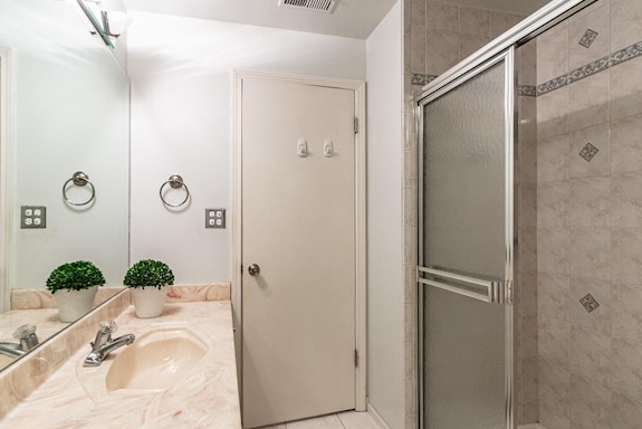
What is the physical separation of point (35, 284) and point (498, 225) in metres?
1.55

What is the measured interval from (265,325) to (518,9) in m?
2.30

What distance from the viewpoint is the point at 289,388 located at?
2.10 m

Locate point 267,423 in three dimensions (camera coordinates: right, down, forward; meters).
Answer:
(-0.32, 1.25, 2.07)

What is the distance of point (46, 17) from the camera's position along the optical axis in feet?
3.78

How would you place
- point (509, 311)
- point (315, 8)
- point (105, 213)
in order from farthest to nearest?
point (315, 8), point (105, 213), point (509, 311)

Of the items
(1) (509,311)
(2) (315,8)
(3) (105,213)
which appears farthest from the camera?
(2) (315,8)

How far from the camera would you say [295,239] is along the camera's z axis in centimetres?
214

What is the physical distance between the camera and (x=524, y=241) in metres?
2.04

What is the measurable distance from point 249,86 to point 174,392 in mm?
1706

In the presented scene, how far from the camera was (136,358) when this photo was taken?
4.34 feet

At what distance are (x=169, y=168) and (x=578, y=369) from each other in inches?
96.1

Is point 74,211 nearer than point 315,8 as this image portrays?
Yes

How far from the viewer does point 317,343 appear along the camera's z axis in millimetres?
2156

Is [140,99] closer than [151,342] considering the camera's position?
No

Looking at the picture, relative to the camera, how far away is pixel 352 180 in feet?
7.30

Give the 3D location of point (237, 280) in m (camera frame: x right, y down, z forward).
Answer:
(-0.49, 0.39, 2.05)

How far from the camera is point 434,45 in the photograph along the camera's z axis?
1876 mm

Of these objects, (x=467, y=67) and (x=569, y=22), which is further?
(x=569, y=22)

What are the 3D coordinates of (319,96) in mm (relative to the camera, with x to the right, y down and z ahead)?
(-7, -728, 2190)

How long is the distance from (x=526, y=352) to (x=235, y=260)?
70.0 inches

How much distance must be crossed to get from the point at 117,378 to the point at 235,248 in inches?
38.2

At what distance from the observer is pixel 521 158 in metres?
2.03
